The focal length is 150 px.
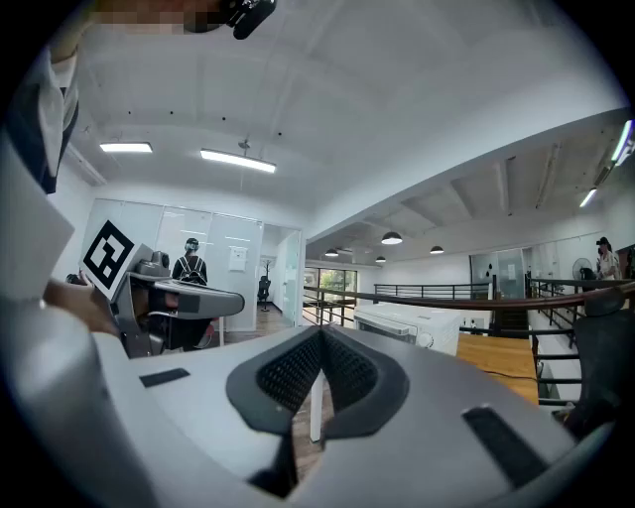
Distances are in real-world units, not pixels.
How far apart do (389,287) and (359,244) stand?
99.69 inches

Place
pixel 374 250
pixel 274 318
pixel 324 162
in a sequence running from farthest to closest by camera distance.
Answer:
pixel 374 250
pixel 274 318
pixel 324 162

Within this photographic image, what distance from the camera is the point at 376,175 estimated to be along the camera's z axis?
181.0 cm

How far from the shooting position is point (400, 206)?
4.001 metres

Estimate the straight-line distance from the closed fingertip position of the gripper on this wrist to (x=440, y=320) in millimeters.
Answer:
522

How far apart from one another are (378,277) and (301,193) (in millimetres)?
5416

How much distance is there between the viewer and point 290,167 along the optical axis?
9.532 feet

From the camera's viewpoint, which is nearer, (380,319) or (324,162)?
(380,319)

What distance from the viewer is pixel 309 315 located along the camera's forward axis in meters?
3.637

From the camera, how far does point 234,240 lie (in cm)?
281.6

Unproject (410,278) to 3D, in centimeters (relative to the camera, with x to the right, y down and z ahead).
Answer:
(374.0, 110.1, 583.5)

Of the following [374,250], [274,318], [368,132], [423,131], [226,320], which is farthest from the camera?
[374,250]

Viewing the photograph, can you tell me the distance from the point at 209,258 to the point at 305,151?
2778 millimetres

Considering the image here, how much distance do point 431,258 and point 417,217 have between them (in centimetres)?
197.2

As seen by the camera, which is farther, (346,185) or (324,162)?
(324,162)

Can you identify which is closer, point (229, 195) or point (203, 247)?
point (203, 247)

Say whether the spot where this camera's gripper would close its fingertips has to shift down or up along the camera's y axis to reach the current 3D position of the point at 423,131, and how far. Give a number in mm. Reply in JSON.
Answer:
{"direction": "up", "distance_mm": 1396}

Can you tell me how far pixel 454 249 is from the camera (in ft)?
13.997

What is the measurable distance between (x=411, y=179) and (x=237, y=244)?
3.128 metres

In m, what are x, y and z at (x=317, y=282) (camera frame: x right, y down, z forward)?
(-0.239, 1.237, 6.144)

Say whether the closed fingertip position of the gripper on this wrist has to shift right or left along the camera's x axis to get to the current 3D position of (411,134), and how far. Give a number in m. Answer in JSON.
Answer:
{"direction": "right", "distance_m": 1.041}

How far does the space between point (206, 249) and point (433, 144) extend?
381.8 cm

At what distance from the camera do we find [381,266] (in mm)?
6844

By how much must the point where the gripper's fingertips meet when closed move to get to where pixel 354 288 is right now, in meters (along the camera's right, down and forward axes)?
(1.490, 1.604, 6.657)

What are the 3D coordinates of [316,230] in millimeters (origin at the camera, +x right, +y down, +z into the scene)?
(-147, -480, 3246)

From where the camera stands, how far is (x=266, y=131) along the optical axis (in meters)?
2.081

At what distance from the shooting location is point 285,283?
4044 millimetres
